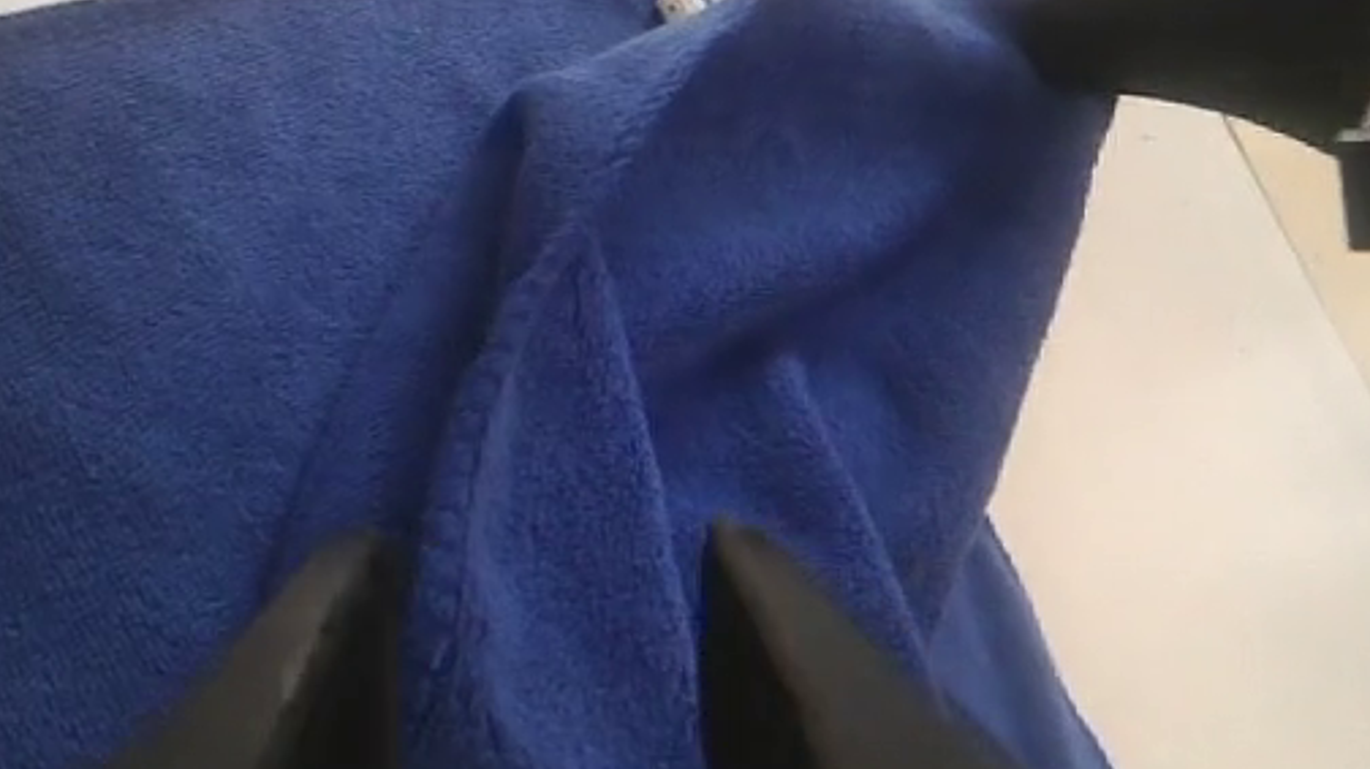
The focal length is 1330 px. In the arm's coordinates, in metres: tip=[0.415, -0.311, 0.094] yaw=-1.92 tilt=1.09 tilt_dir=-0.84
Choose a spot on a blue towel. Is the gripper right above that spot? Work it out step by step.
Blue towel: pixel (77, 308)
Going straight down, the gripper lands at: (173, 743)
Error right in the image: about -0.021 m
Error up in the image: about 0.052 m
Image right, in the arm's axes = (cos(yaw), sin(yaw)) = (cos(-1.92), sin(-1.92)) = (-0.342, -0.940)
Image up, in the arm's axes = (-sin(yaw), cos(yaw)) = (0.940, -0.342)
Move = error right * image right + error up * image up = -0.021 * (-0.342, -0.940) + 0.052 * (0.940, -0.342) = (0.056, 0.002) m
New position = tip + move = (0.415, -0.311) + (0.056, 0.002) = (0.471, -0.309) m
Length of the move = sqrt(0.056^2 + 0.002^2) = 0.056 m
Lined up (within 0.02 m)? 0.056 >= 0.02, so no
